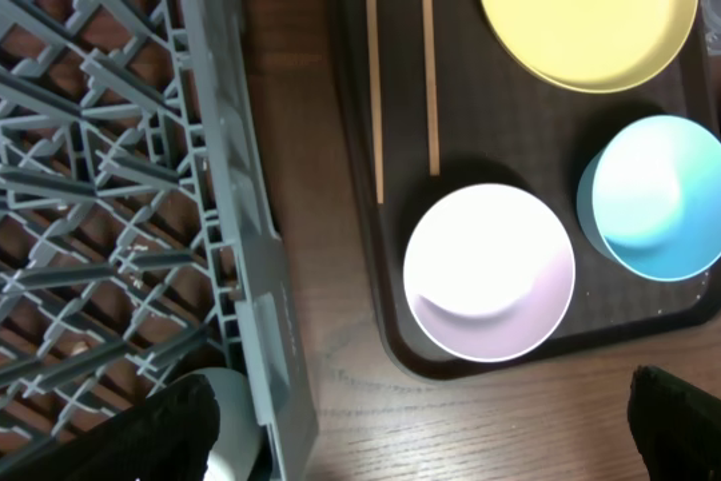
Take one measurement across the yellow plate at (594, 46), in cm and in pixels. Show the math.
True span ~ 14.5 cm
Edges: (505, 46), (681, 46)
Span in the image = 681 - 505 = 176 px
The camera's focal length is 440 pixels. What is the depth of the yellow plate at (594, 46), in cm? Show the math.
Distance = focal length * true span / span in the image = 440 * 14.5 / 176 = 36.2 cm
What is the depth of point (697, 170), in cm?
33.6
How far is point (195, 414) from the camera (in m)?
0.090
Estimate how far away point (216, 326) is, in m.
0.309
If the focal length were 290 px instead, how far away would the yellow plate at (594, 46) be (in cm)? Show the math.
Distance = focal length * true span / span in the image = 290 * 14.5 / 176 = 23.9 cm
